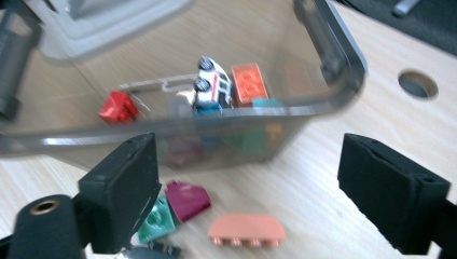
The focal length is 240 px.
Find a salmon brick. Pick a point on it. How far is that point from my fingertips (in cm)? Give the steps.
Where the fingertips would meet: pixel (246, 143), depth ≈ 11.2 cm
Salmon brick: pixel (247, 229), depth ≈ 19.2 cm
Forward = object depth - fingertip depth = 19.2 - 11.2 = 8.0 cm
Right of the fingertips ≈ 0.7 cm
Down from the fingertips ≈ 7.5 cm
Straight-line distance = sqrt(forward^2 + right^2 + down^2) = sqrt(8.0^2 + 0.7^2 + 7.5^2) = 11.0 cm
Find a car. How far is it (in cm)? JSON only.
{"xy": [211, 81], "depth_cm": 24.7}
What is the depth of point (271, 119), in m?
0.13
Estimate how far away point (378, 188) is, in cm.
7.3
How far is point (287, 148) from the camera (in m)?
0.26
